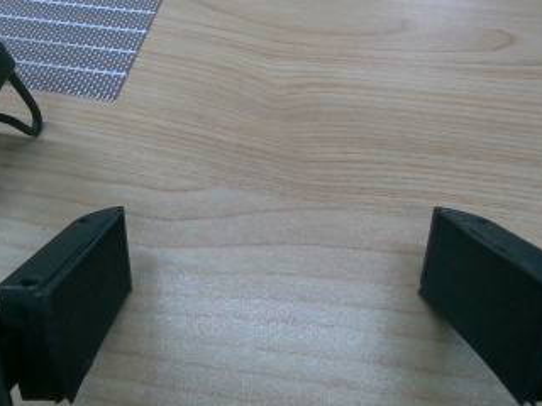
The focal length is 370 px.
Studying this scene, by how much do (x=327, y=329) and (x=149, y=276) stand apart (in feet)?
0.165

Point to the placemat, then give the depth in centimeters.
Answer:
(80,32), 14.7 centimeters

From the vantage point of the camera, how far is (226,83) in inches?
5.41

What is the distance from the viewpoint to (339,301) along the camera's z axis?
10.1 cm

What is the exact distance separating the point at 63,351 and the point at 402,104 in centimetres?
12.9

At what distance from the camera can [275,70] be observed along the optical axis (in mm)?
142

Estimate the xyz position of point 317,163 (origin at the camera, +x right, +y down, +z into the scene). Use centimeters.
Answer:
(1.5, -1.3, 12.3)

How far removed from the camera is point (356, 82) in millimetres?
142

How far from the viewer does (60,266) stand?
6.0cm

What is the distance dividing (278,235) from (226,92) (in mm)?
60

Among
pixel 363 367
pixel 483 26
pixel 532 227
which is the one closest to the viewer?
pixel 363 367

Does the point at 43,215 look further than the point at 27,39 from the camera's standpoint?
No

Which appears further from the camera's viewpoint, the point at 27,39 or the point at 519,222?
the point at 27,39

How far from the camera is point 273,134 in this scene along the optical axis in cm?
12.7

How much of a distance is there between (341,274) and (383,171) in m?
0.039

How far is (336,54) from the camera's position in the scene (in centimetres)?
14.8

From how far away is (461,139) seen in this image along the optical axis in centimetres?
13.1

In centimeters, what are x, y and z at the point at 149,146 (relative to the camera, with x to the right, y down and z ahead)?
(-4.1, -1.9, 12.2)
